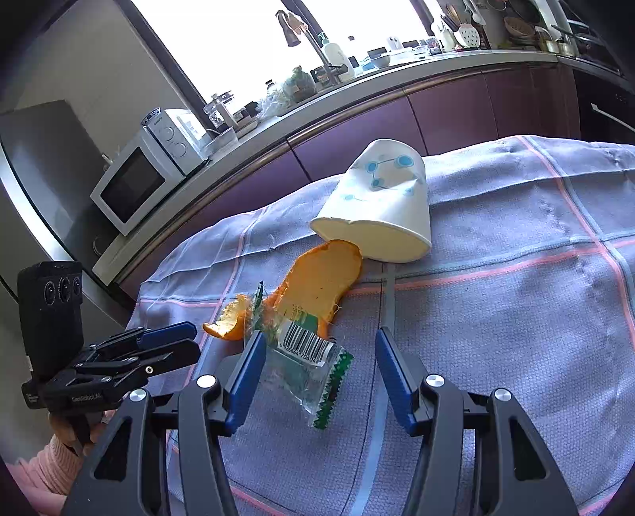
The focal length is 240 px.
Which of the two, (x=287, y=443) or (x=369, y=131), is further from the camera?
(x=369, y=131)

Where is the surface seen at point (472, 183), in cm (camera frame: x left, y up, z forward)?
(-12.4, 7.4, 15.9)

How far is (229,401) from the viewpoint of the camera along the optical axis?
71 mm

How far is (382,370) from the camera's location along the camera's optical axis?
0.330 ft

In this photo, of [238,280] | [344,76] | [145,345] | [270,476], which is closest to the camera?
[270,476]

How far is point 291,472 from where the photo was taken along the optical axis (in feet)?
0.322

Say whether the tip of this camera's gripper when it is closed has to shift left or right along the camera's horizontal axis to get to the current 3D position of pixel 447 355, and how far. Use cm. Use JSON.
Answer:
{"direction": "right", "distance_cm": 6.4}

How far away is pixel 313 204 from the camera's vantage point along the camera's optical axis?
250mm

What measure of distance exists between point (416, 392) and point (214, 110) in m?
1.092

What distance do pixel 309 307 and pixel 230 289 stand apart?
0.123m

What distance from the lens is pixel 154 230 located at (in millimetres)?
554

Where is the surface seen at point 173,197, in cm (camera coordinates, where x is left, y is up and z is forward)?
(38.7, 20.6, 54.0)

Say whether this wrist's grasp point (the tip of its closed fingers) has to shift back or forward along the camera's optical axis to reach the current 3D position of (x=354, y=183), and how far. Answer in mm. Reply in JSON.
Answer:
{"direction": "forward", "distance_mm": 36}

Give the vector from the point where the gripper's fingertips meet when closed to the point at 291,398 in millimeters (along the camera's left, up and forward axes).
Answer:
(17, -36, 1)

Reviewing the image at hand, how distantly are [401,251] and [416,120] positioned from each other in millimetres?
585

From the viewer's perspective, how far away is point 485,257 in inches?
4.92

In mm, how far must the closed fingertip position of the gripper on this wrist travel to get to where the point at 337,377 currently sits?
25

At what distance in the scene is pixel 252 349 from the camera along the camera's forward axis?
0.101 m

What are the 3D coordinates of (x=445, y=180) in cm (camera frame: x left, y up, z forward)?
(-10.7, 8.0, 17.4)

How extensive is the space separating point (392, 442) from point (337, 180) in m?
0.247

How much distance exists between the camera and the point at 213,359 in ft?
0.609

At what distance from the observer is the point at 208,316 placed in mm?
229

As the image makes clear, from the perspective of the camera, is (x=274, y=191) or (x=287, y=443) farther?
(x=274, y=191)

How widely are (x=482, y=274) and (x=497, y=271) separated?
0.034ft

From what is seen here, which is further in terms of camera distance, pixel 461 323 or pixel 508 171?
pixel 508 171

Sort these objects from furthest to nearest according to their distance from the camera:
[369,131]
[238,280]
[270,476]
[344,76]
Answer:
[344,76]
[369,131]
[238,280]
[270,476]

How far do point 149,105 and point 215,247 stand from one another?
1056mm
